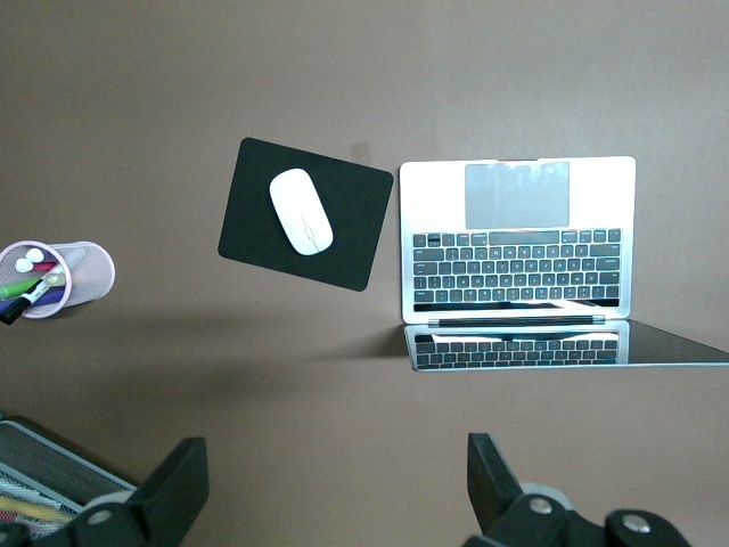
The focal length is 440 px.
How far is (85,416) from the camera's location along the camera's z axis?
62.0cm

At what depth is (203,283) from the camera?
0.597 meters

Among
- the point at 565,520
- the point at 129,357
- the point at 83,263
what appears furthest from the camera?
the point at 129,357

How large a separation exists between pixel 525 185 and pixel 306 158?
28.5 centimetres

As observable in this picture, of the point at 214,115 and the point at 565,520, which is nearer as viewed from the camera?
the point at 565,520

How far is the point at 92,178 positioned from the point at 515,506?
0.655 m

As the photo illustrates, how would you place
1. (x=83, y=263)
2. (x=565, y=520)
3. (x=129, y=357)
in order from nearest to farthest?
1. (x=565, y=520)
2. (x=83, y=263)
3. (x=129, y=357)

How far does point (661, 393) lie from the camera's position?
0.596 metres

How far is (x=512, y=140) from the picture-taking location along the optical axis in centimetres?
56.8

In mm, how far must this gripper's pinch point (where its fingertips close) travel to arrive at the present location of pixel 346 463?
494

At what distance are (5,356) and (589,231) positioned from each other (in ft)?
2.679

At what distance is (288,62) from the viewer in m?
0.564

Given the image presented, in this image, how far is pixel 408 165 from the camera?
22.32 inches

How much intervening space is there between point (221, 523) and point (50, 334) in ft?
1.181

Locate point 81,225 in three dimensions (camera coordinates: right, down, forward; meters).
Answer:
(-0.388, -0.072, 0.593)

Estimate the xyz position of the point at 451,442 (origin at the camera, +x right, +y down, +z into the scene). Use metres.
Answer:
(0.116, 0.228, 0.610)

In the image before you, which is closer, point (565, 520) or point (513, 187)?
point (565, 520)

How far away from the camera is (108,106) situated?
576 millimetres

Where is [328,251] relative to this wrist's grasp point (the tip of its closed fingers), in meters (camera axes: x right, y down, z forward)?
(-0.042, -0.098, 0.423)

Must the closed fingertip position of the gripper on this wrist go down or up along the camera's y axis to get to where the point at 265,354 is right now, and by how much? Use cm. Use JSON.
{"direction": "down", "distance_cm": 4.3}

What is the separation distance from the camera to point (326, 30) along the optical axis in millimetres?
559

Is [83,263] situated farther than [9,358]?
No

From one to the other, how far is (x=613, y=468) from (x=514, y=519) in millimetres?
630

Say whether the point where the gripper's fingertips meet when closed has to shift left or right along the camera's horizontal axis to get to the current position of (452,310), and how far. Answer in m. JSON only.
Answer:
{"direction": "right", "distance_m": 0.123}

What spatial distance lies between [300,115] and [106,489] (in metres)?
0.561

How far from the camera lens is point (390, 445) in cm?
61.3

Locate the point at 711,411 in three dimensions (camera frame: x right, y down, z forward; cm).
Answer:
(46.8, 18.2, 59.6)
